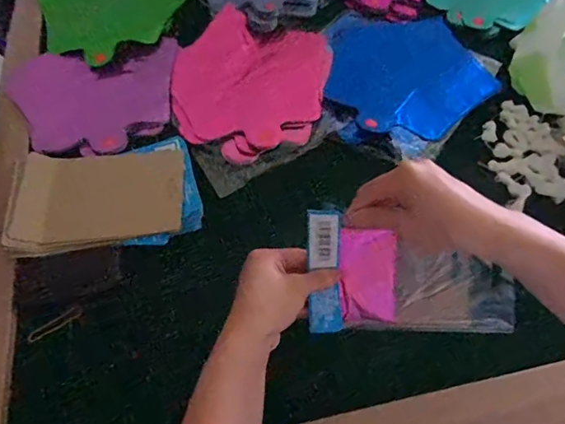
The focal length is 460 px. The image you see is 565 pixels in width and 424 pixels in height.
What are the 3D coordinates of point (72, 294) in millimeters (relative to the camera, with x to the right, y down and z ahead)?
(-217, 85, 476)

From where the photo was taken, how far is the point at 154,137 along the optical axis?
0.58 meters

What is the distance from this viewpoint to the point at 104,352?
0.47 meters

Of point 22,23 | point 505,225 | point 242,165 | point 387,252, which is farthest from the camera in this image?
point 22,23

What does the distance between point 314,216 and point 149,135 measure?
0.919ft

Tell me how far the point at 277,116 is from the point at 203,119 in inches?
3.75

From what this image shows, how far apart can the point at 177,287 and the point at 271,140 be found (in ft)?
0.69

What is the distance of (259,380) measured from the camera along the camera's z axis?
359 mm

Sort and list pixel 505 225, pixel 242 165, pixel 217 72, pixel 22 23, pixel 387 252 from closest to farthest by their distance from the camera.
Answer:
1. pixel 505 225
2. pixel 387 252
3. pixel 242 165
4. pixel 217 72
5. pixel 22 23

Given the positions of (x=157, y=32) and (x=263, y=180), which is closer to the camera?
(x=263, y=180)

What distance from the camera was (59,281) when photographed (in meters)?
0.48

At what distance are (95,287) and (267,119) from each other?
0.28 metres

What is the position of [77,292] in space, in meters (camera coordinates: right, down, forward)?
(-0.214, 0.084, 0.477)

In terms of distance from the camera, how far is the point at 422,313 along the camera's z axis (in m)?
0.42

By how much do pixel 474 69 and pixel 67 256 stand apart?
0.58m

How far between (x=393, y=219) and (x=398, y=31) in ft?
1.34

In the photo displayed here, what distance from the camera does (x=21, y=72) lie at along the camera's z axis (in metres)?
0.65

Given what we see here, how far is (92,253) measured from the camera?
1.590 feet

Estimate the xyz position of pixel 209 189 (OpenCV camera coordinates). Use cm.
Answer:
(-8.8, -2.7, 55.4)

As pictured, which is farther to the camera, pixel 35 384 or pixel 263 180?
pixel 263 180

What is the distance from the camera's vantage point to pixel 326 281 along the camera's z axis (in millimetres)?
425

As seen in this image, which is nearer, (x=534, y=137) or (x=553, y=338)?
(x=553, y=338)

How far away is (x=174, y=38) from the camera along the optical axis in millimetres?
679
